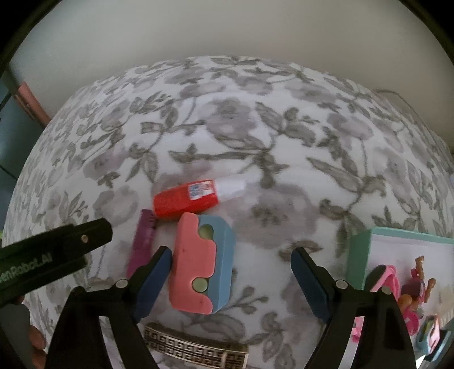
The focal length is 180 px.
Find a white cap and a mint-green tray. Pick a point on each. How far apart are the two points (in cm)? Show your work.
White cap: at (227, 187), depth ~ 13.6 cm
Mint-green tray: at (360, 242), depth ~ 10.3 cm
Gap across the image ~ 10.9 cm
Depth gap = 13.6 - 10.3 = 3.3 cm
Total distance = sqrt(gap across the image**2 + depth gap**2) = sqrt(10.9**2 + 3.3**2) = 11.4 cm
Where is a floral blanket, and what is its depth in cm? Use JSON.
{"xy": [334, 163], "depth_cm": 15.1}
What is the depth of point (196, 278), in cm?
10.2
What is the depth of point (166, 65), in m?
0.282
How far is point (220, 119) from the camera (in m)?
0.184
